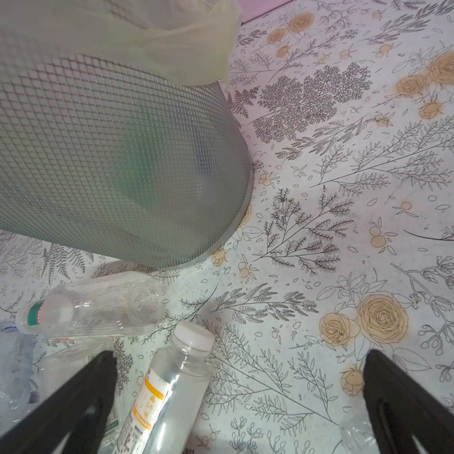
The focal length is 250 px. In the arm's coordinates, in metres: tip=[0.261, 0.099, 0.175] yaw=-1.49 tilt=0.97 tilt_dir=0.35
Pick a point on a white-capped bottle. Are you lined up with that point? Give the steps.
White-capped bottle: pixel (159, 421)
Spot straight below the gripper: (307, 361)
Error right in the picture ≈ -0.121 m
Error up in the picture ≈ -0.043 m
Picture right, in the arm's axes = (cos(yaw), sin(yaw)) = (cos(-1.49), sin(-1.49)) = (0.081, -0.997)
Picture up, in the arm's axes = (-sin(yaw), cos(yaw)) = (0.997, 0.081)
Move = error right * picture right + error up * picture up = -0.121 * (0.081, -0.997) + (-0.043) * (0.997, 0.081) = (-0.053, 0.117) m
Target = tip + move = (0.261, 0.099) + (-0.053, 0.117) = (0.208, 0.216) m
Length of the move = sqrt((-0.053)^2 + 0.117^2) = 0.128 m
Lined up (within 0.02 m)? 0.128 >= 0.02, so no
